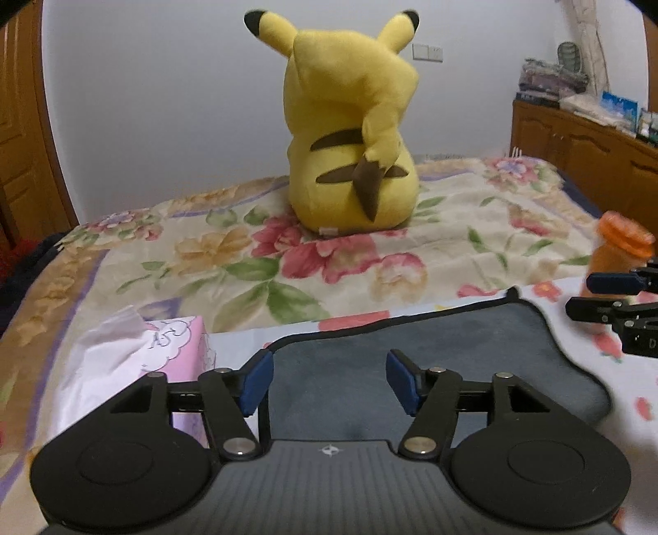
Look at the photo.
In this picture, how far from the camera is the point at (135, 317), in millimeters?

208 mm

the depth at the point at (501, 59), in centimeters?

114.4 cm

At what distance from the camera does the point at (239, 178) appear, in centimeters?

136.0 cm

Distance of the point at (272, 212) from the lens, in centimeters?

58.3 cm

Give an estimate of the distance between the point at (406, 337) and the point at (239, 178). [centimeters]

132.0 cm

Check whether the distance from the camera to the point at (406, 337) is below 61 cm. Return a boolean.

True

